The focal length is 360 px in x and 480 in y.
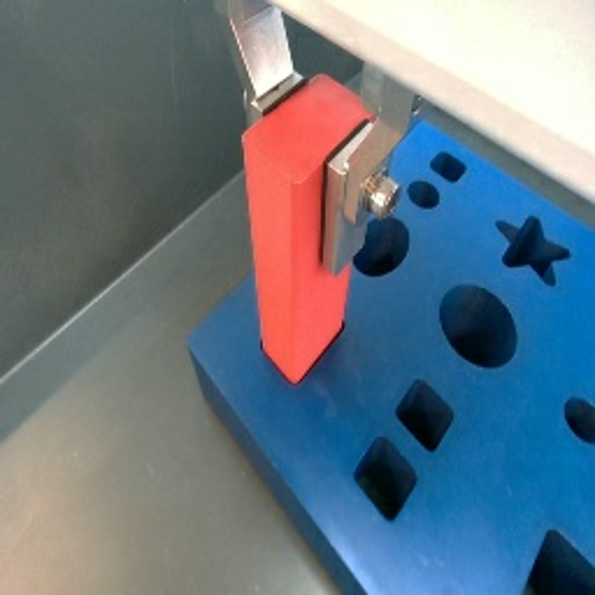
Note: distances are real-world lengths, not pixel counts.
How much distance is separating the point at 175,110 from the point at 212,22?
0.197 ft

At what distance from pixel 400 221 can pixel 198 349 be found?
0.142 meters

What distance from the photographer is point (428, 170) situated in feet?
0.857

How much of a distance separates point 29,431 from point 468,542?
0.250 metres

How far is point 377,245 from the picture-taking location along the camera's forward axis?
25.0 cm

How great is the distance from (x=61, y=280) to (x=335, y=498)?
219 mm

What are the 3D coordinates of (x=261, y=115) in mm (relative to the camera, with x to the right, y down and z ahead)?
(-10, -45, 119)

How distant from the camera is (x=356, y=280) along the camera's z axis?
0.216m

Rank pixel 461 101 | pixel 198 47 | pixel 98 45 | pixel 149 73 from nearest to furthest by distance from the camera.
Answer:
pixel 461 101, pixel 98 45, pixel 149 73, pixel 198 47

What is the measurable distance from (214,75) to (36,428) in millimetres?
233

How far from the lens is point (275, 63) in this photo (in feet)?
0.392

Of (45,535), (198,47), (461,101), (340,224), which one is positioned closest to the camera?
(461,101)

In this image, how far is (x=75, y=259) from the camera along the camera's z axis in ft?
0.847

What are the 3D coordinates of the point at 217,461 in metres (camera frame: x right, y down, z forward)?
(-0.044, 0.074, 0.217)

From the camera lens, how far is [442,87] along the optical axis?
2.82 inches

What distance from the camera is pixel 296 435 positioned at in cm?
17.4

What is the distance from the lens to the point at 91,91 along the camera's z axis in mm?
238

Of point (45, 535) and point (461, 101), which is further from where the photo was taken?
point (45, 535)

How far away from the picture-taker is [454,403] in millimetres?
181

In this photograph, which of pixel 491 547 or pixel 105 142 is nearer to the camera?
pixel 491 547

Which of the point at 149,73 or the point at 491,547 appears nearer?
the point at 491,547

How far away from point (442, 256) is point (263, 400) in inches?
5.11

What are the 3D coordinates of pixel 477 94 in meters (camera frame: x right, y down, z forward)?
(0.035, -0.029, 0.068)
